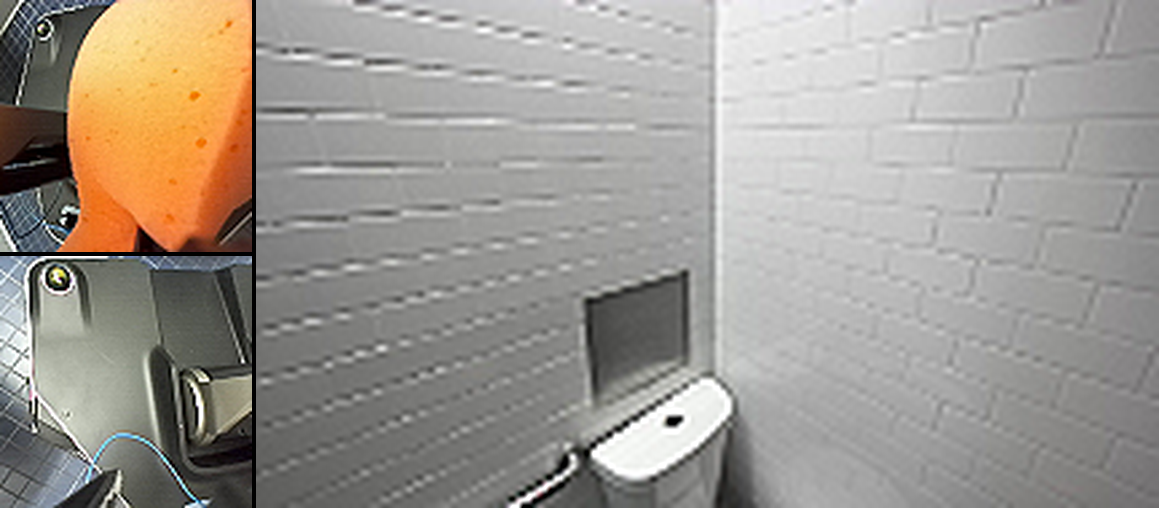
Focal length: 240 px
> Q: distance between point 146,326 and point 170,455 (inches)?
9.5 in.
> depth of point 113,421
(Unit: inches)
16.4 in.
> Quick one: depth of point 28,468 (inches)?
25.2 in.
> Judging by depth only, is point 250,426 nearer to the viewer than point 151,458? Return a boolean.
True
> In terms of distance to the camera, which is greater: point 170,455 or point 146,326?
Point 146,326.
